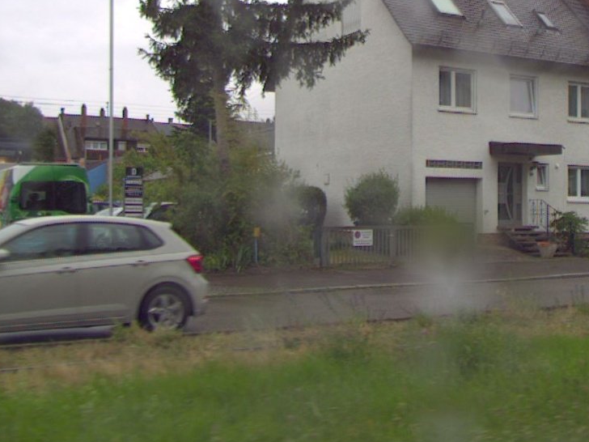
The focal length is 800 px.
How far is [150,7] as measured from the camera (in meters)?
20.0

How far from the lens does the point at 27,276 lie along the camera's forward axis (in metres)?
9.00

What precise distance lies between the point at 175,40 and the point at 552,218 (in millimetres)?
14208

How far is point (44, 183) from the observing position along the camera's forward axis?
71.3ft

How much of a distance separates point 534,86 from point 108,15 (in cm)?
1553

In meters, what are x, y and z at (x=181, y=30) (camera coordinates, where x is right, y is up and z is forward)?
(-2.77, 4.50, 19.53)

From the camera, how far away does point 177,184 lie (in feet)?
65.0

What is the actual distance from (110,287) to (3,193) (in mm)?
10344

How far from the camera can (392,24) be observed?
25412 millimetres

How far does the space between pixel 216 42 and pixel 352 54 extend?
31.1 ft

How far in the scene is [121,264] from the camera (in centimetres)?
947

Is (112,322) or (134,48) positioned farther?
(134,48)

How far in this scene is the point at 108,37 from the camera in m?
18.3

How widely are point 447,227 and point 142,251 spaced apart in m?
13.8

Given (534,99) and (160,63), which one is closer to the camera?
(160,63)

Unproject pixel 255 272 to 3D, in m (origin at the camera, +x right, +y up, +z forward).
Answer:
(-0.87, -1.10, 17.83)

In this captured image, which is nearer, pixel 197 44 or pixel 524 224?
pixel 197 44

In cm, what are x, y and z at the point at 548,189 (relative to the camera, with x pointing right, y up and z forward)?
(890, 106, 2759)

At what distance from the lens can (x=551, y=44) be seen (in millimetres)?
27709

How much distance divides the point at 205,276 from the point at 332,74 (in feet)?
65.3

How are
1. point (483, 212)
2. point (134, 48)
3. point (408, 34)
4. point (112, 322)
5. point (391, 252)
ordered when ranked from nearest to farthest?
point (112, 322) → point (134, 48) → point (391, 252) → point (408, 34) → point (483, 212)

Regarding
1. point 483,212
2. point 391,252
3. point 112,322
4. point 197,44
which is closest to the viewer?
point 112,322

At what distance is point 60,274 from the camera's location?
914 cm
